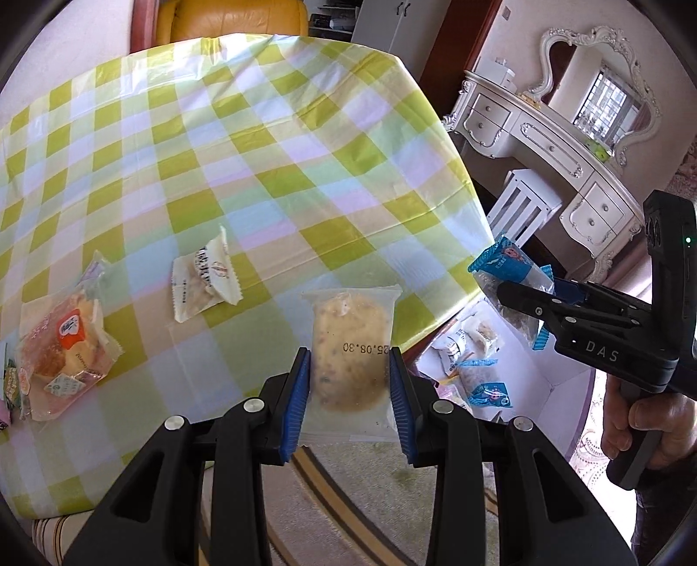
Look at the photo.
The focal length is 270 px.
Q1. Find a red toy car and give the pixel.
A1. The camera can't see the red toy car from here.

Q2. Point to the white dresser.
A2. 544,144

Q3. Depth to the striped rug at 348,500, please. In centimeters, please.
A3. 10.8 centimetres

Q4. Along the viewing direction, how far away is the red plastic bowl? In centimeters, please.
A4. There isn't a red plastic bowl in this view.

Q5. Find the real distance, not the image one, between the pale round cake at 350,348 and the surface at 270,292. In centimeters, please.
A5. 11.7 centimetres

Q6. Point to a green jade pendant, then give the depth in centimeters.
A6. There isn't a green jade pendant in this view.

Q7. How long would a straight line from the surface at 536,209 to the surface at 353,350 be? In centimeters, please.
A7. 117.8 centimetres

